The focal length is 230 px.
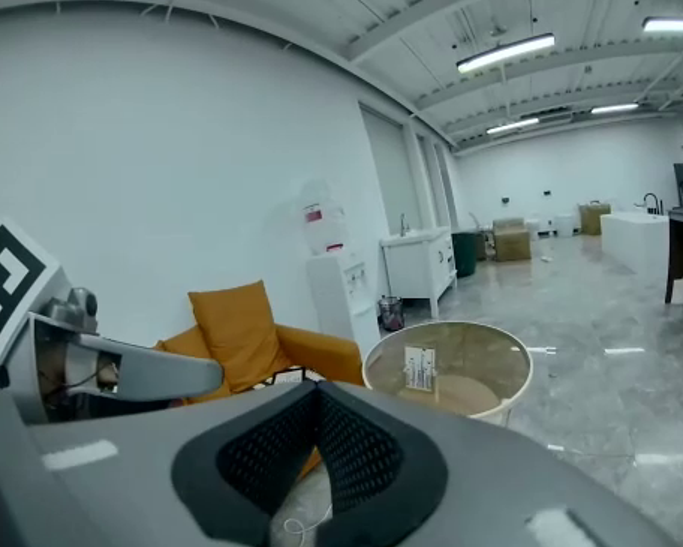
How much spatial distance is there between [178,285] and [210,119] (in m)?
0.956

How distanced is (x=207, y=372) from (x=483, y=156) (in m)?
6.855

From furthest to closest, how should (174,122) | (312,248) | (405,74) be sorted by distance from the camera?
(405,74)
(312,248)
(174,122)

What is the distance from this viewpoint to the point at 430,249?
202.2 cm

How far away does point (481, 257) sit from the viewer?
3823 millimetres

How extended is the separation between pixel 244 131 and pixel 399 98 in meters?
2.676

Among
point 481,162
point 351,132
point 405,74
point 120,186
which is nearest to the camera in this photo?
point 120,186

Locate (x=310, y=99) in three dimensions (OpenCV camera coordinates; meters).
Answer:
(-0.233, -1.496, 1.641)

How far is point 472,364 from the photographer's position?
894 mm

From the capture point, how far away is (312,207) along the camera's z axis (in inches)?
52.35

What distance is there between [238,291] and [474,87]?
402.1cm

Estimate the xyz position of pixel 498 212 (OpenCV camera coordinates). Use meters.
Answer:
(3.961, -1.515, 5.072)

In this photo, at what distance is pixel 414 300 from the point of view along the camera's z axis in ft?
8.605

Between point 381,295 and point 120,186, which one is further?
point 381,295

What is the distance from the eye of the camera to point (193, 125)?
93.9 cm

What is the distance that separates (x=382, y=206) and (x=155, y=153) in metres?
2.064

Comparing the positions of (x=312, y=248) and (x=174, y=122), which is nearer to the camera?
(x=174, y=122)

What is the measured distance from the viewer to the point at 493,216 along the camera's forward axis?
5167mm

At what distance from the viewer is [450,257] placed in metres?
2.546

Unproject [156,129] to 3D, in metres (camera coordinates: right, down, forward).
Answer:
(-0.907, -0.729, 0.792)

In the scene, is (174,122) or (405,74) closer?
(174,122)

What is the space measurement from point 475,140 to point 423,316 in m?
5.424

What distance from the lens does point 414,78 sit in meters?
2.523
